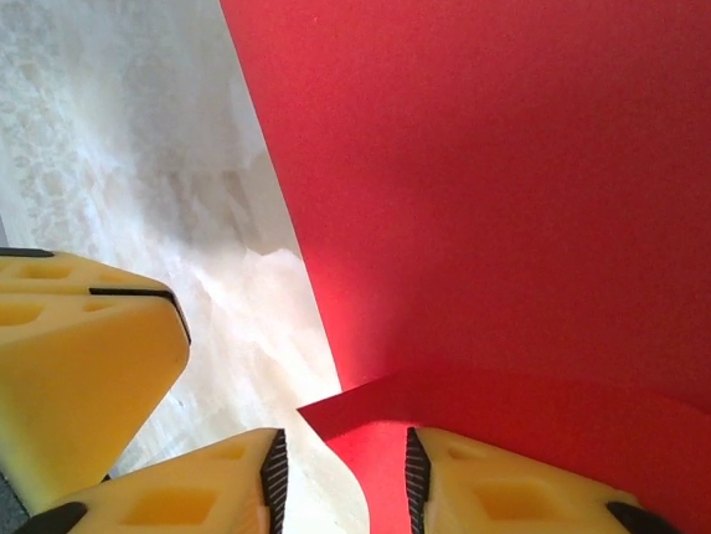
| TCP correction for the red paper sheet at (506, 140) | right by 2 centimetres, up by 6 centimetres |
| depth of the red paper sheet at (506, 140) | 7 centimetres |
